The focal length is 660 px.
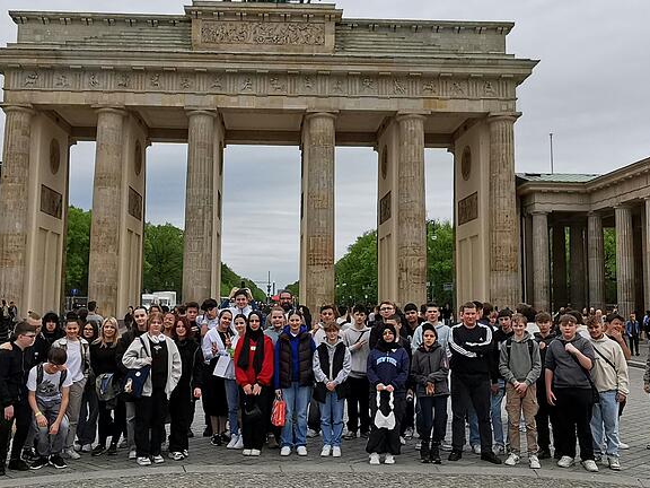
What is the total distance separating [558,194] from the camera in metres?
40.7

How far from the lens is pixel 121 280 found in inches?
1373

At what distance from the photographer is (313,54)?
1334 inches

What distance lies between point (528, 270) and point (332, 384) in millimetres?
35401

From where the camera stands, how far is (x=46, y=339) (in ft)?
30.4

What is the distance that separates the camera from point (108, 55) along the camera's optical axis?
33056 millimetres

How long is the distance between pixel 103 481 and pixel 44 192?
31.0 meters

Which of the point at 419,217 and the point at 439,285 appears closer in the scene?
the point at 419,217

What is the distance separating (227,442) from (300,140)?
32.4 metres

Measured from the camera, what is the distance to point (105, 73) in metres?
33.4

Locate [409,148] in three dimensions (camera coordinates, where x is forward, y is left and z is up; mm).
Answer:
(34582, -4339, 4944)

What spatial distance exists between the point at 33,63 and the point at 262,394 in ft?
96.1

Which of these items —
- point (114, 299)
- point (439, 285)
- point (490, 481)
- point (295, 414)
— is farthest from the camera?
point (439, 285)

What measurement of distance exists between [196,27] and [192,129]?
5.52m

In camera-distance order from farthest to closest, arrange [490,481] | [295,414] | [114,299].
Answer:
[114,299] → [295,414] → [490,481]

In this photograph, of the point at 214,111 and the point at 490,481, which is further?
the point at 214,111

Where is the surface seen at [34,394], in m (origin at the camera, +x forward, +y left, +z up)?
(8.14, 3.66, -1.90)

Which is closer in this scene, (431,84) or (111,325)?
(111,325)

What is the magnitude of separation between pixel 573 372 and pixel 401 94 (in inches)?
1083

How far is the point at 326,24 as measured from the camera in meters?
34.9

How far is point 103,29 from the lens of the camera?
35.1 m

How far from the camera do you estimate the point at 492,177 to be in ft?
115

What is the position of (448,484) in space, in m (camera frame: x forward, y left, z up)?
(7.94, -1.46, -2.85)
